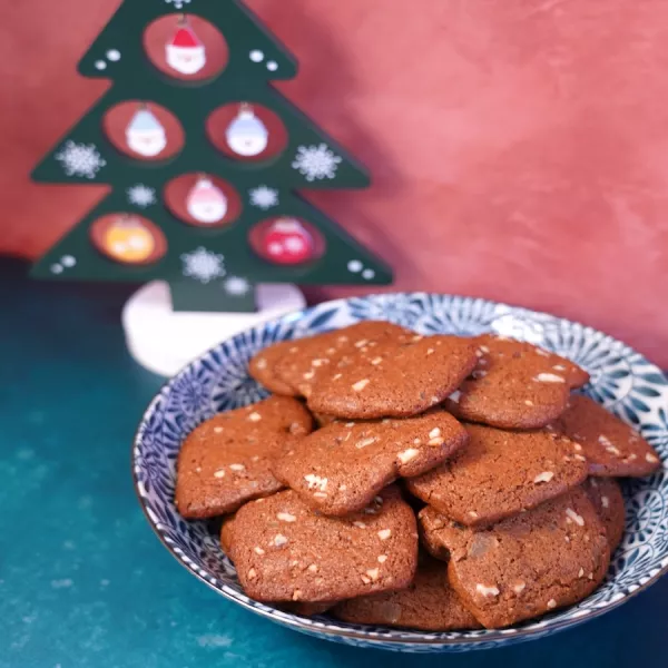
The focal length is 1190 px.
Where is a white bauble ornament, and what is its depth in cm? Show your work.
Location: (247, 134)
Opposite edges: (243, 106), (251, 156)
Size in pixels = √((251 - 243)² + (156 - 106)²) = 51 px
Actual size ≈ 2.2 cm
Depth = focal length · actual size / size in pixels = 1190 · 2.2 / 51 = 51.3 cm
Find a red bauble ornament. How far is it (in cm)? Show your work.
Location: (287, 243)
Opposite edges: (261, 239), (314, 247)
Size in pixels = √((314 - 261)² + (247 - 239)²) = 54 px
Actual size ≈ 2.5 cm
Depth = focal length · actual size / size in pixels = 1190 · 2.5 / 54 = 55.1 cm
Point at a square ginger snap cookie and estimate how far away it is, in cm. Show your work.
Location: (366, 458)
Opposite edges: (277, 478), (464, 431)
Size in pixels = √((464 - 277)² + (478 - 431)²) = 193 px
Actual size ≈ 7.0 cm
Depth = focal length · actual size / size in pixels = 1190 · 7.0 / 193 = 43.2 cm
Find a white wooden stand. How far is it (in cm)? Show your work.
Location: (187, 327)
Opposite edges: (127, 339), (305, 303)
Size in pixels = √((305 - 127)² + (339 - 303)²) = 182 px
Actual size ≈ 8.6 cm
Depth = focal length · actual size / size in pixels = 1190 · 8.6 / 182 = 56.2 cm
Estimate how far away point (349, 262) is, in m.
0.543
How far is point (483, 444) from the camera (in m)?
0.442
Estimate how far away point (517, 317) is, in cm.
53.5
